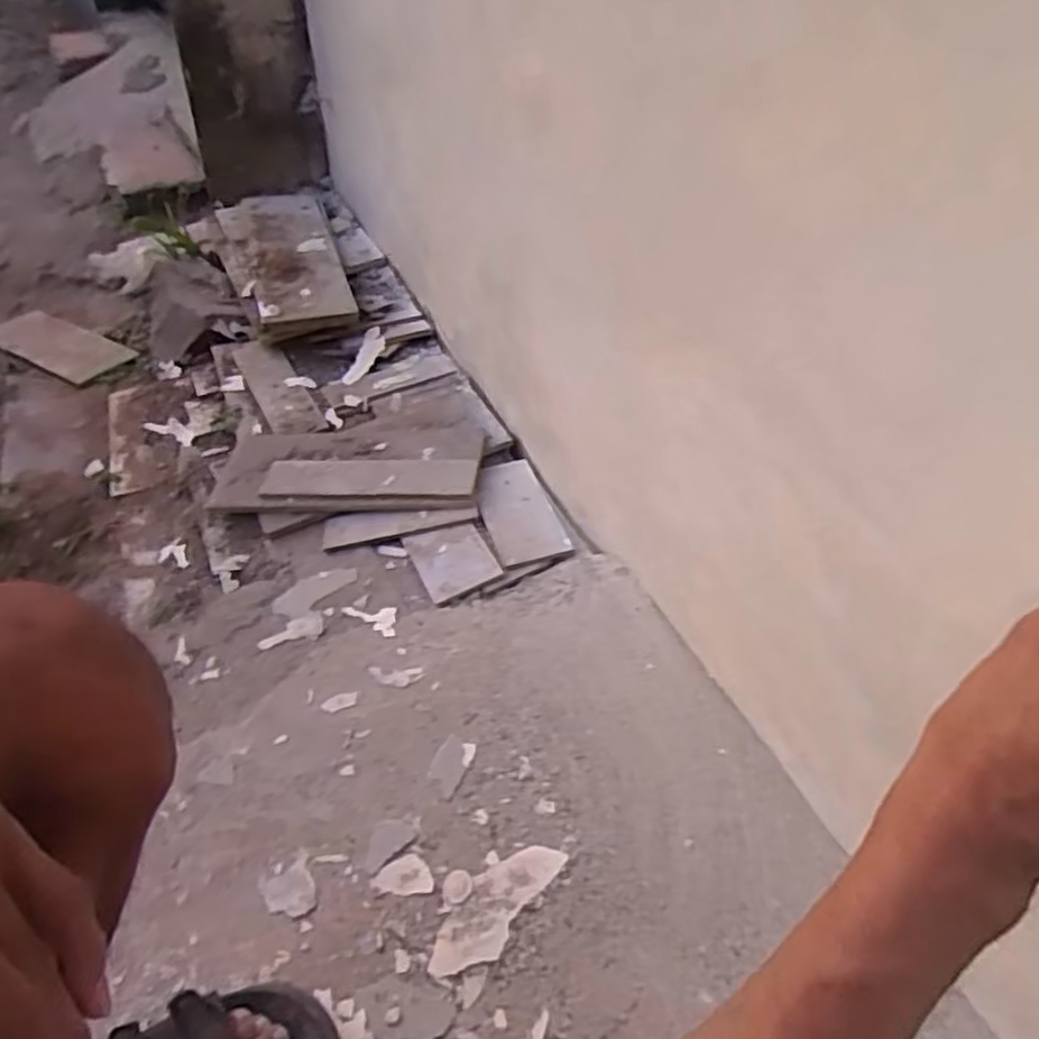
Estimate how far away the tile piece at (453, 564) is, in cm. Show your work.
Edges: (438, 529), (470, 593)
True size ≈ 8.5 cm
Size in pixels = √((470 − 438)² + (593 − 529)²) = 72 px
Focal length ≈ 790 px
Depth = focal length × true size ÷ size in pixels = 790 × 8.5 ÷ 72 = 93.3 cm
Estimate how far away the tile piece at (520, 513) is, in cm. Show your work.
Edges: (499, 464), (541, 561)
True size ≈ 13.3 cm
Size in pixels = √((541 − 499)² + (561 − 464)²) = 106 px
Depth = focal length × true size ÷ size in pixels = 790 × 13.3 ÷ 106 = 99.1 cm
